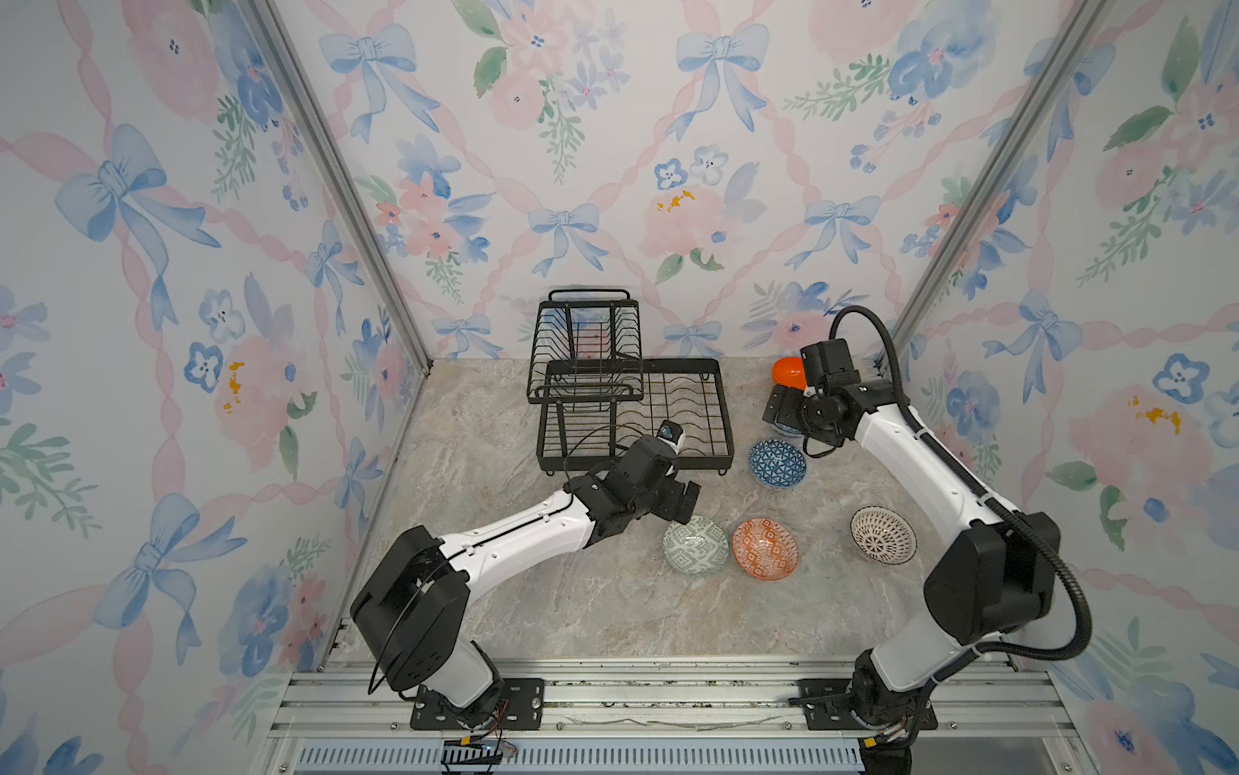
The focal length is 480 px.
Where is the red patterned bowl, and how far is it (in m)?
(765, 551), 0.904 m
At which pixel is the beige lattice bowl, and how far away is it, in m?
(876, 531), 0.924 m
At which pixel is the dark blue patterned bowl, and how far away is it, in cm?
(776, 464), 102.2 cm
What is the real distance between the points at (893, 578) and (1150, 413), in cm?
44.4
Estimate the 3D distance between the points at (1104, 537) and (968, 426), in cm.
32.4
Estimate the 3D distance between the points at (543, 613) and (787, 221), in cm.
88.8
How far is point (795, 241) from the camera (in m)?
1.012
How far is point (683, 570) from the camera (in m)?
0.879
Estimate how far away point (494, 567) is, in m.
0.475
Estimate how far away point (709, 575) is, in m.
0.885
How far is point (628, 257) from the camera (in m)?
1.040
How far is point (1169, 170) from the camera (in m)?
0.604
